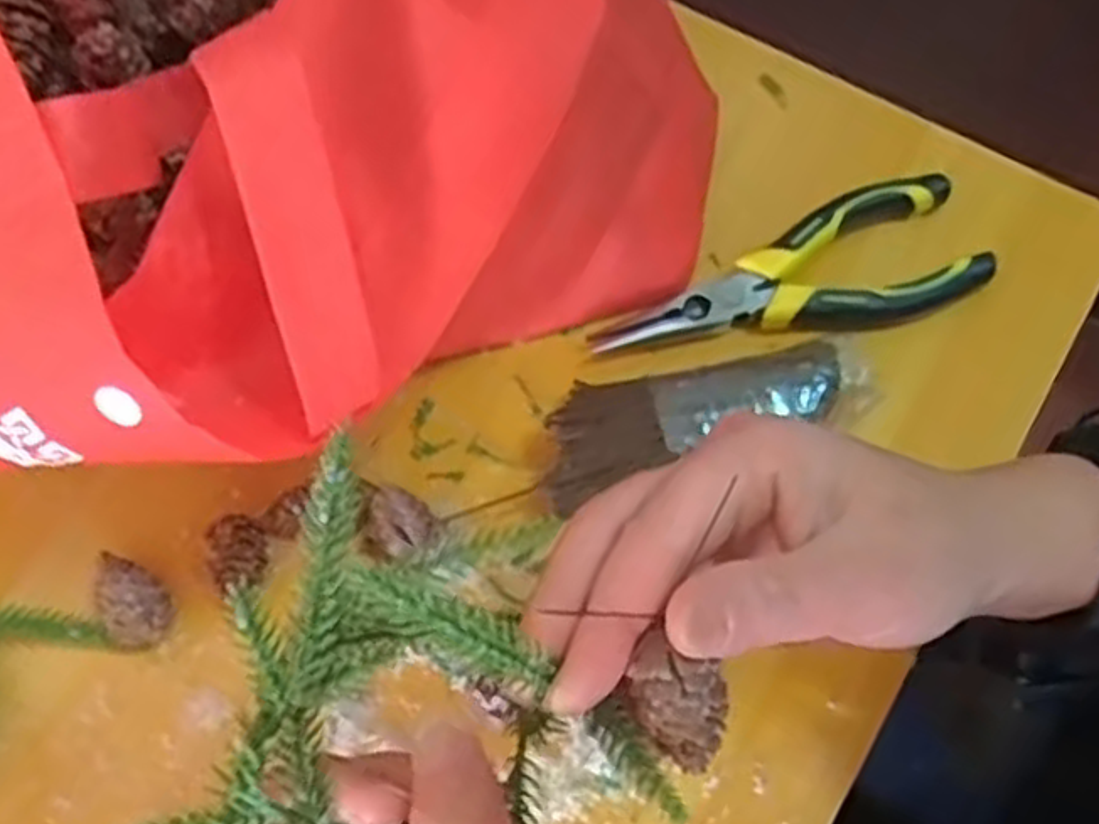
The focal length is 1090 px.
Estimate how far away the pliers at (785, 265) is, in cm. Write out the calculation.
Edges: (588, 346), (995, 258)
Physical size across the view ≈ 16.5 cm
Apparent size = √((995 − 588)² + (346 − 258)²) = 416 px
Depth = focal length × physical size ÷ apparent size = 1090 × 16.5 ÷ 416 = 43.2 cm
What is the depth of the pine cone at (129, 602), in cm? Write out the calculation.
Edges: (133, 560), (133, 652)
Physical size across the view ≈ 3.2 cm
Apparent size = 652 − 560 = 92 px
Depth = focal length × physical size ÷ apparent size = 1090 × 3.2 ÷ 92 = 37.9 cm
